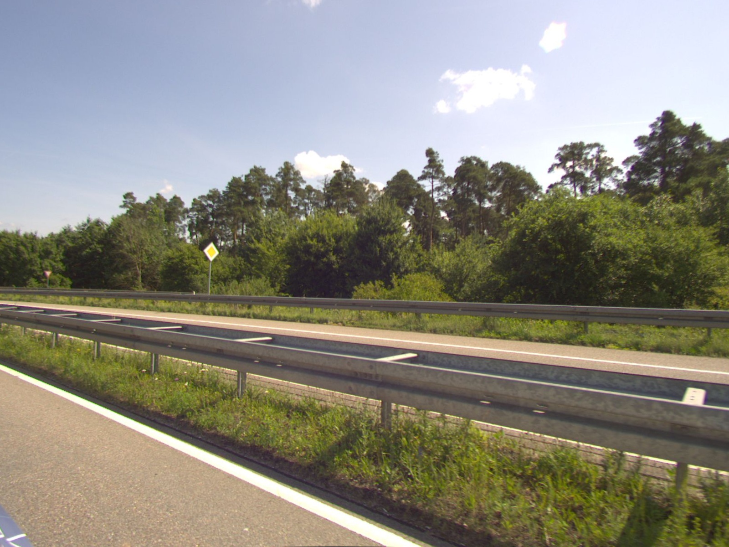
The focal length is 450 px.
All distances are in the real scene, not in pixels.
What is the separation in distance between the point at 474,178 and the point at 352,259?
2693 cm

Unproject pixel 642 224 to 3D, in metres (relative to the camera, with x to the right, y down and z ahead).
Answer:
(19.21, -3.32, 32.66)

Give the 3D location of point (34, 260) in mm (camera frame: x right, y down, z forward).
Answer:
(-43545, -1642, 57651)

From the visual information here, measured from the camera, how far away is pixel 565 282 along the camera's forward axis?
28.0 metres

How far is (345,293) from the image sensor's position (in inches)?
1427

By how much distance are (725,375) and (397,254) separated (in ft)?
89.5

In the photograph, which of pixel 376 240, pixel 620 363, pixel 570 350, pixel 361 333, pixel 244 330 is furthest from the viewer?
pixel 376 240

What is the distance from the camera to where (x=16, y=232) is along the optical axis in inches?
2347

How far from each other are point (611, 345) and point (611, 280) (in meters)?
22.0

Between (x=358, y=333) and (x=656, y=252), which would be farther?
(x=656, y=252)

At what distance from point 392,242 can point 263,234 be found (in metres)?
21.6

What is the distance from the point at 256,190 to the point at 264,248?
29982 millimetres

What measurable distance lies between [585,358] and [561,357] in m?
0.37

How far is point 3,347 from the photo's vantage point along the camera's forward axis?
9.21m

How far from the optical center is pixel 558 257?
2858 cm

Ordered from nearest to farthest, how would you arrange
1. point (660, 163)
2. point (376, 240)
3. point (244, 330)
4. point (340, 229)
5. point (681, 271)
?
point (244, 330) → point (681, 271) → point (376, 240) → point (340, 229) → point (660, 163)

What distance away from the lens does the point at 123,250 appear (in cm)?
6091

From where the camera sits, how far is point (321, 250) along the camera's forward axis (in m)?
36.1

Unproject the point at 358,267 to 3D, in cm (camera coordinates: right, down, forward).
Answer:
(-52, -47, 3492)

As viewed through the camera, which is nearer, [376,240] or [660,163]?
[376,240]

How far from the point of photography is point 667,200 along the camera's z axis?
36.2 m

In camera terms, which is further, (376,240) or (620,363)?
(376,240)

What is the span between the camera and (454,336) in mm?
10532
